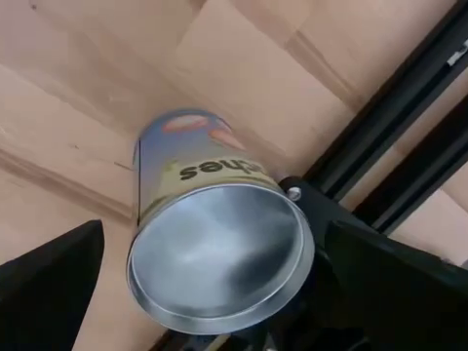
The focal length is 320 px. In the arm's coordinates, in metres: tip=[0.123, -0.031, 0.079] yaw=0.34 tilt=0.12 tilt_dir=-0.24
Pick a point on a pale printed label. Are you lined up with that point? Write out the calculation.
Pale printed label: at (190, 160)
Spot straight below the gripper: (189, 142)
Gap right in the image ~ -0.008 m
Gap up in the image ~ 0.018 m, after correcting for the viewing angle (in raw pixels, the point is below the landing spot)
Image right, in the arm's axes = (cos(yaw), sin(yaw)) = (cos(0.34), sin(0.34)) = (0.943, 0.333)
Image up, in the arm's axes = (-sin(yaw), cos(yaw)) = (-0.333, 0.943)
Move = gap right * image right + gap up * image up = -0.008 * (0.943, 0.333) + 0.018 * (-0.333, 0.943) = (-0.014, 0.014) m
Goal = tip + move = (0.123, -0.031) + (-0.014, 0.014) = (0.109, -0.017) m
Distance to move = sqrt((-0.014)**2 + 0.014**2) = 0.01980 m
Lined up (within 0.02 m)? 0.01980 < 0.02, so yes
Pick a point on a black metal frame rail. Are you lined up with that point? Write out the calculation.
Black metal frame rail: at (412, 97)
Spot straight below the gripper: (189, 142)
Gap right in the image ~ 0.136 m
Gap up in the image ~ 0.028 m
Image right, in the arm's axes = (cos(yaw), sin(yaw)) = (cos(0.34), sin(0.34)) = (0.943, 0.333)
Image up, in the arm's axes = (-sin(yaw), cos(yaw)) = (-0.333, 0.943)
Move = gap right * image right + gap up * image up = 0.136 * (0.943, 0.333) + 0.028 * (-0.333, 0.943) = (0.119, 0.072) m
Goal = tip + move = (0.123, -0.031) + (0.119, 0.072) = (0.242, 0.041) m
Distance to move = sqrt(0.119**2 + 0.072**2) = 0.139 m
Lined up (within 0.02 m)? 0.139 >= 0.02, so no
